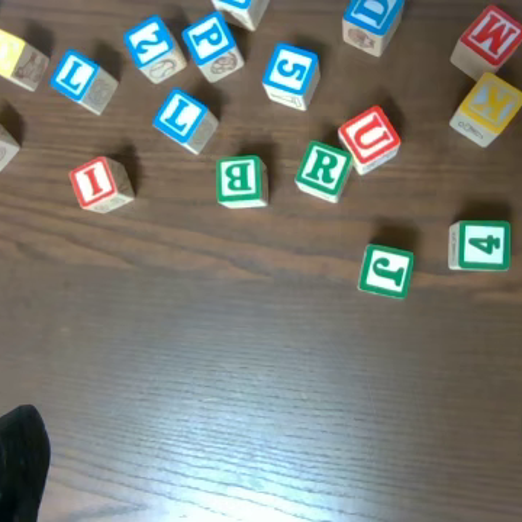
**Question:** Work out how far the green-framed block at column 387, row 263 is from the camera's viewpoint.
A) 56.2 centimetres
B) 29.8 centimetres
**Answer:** B

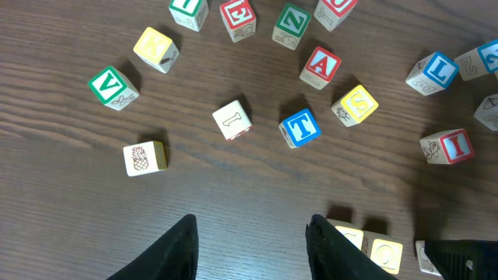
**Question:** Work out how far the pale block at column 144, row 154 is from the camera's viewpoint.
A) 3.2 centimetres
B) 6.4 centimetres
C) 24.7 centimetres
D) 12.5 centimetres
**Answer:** C

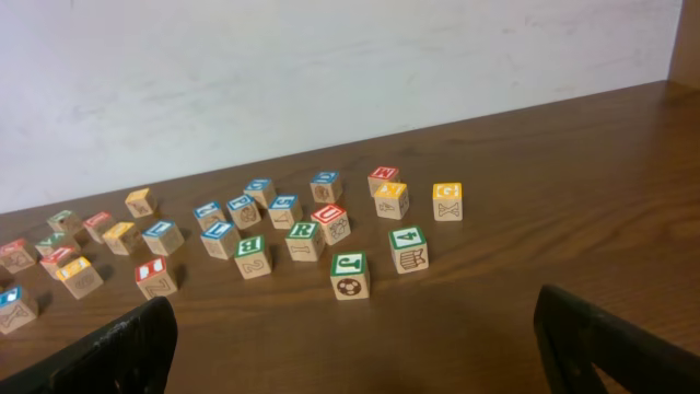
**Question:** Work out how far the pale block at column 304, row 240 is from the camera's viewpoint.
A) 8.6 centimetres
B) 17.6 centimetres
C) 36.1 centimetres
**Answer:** C

